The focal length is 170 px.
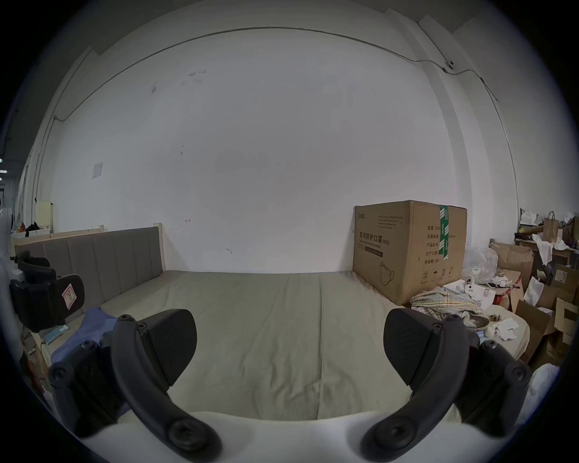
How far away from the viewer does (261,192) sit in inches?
46.19

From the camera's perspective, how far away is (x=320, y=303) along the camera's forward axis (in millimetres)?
750

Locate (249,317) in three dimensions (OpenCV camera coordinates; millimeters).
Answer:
(-160, 346, 624)

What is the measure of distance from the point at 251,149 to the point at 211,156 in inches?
12.32

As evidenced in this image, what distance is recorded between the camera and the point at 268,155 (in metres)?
1.15

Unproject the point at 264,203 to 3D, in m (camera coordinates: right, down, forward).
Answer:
(-0.177, -0.197, 1.182)

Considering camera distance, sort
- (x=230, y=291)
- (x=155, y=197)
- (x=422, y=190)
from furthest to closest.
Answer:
(x=422, y=190) > (x=155, y=197) > (x=230, y=291)

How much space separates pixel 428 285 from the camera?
65.7 cm

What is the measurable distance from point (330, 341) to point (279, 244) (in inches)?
31.94

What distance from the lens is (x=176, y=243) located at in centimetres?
115.5

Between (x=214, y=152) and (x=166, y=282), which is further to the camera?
(x=214, y=152)

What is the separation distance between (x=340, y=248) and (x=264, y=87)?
145.3 cm

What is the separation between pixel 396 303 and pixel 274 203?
0.97 m

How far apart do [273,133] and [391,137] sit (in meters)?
1.01

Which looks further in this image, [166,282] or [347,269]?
[347,269]

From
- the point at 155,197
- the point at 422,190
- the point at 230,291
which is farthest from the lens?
the point at 422,190

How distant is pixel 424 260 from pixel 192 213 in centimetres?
148.1

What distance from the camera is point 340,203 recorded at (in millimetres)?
1218

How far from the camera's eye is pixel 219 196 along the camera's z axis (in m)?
1.15

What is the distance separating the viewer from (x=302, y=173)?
117.9cm

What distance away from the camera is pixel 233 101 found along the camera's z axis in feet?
3.54

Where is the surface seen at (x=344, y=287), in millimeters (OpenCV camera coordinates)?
(318, 321, 928)
